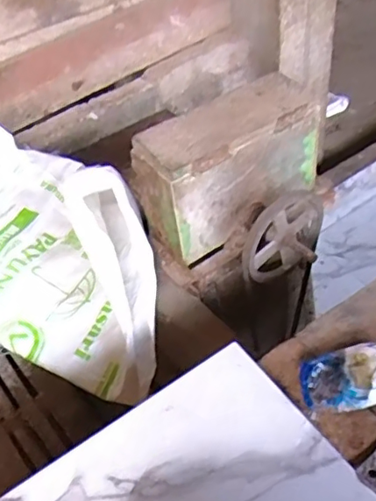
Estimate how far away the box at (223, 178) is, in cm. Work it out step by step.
Opposite edges: (134, 189), (317, 107)
Real size ≈ 39.8 cm
Size in pixels = √((317 - 134)² + (189 - 107)²) = 201 px
Focal length ≈ 580 px
Distance from the camera = focal length × real size / size in pixels = 580 × 39.8 / 201 = 114.8 cm
